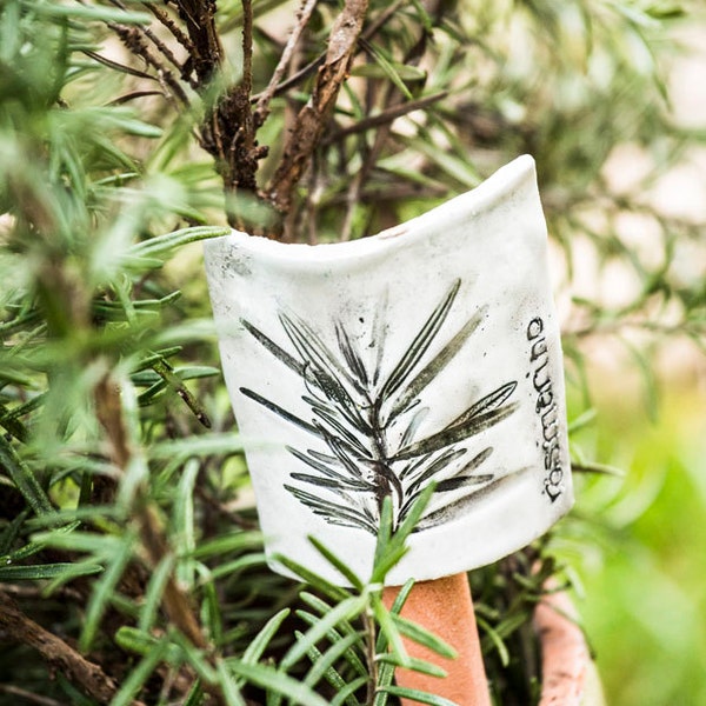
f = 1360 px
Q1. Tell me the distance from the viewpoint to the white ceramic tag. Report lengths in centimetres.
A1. ~23.6 cm

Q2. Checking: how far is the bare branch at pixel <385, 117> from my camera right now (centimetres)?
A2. ~28.5 cm

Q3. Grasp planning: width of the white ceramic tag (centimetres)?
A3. ~6.4 cm

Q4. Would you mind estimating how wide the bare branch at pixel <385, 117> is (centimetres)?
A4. ~0.3 cm

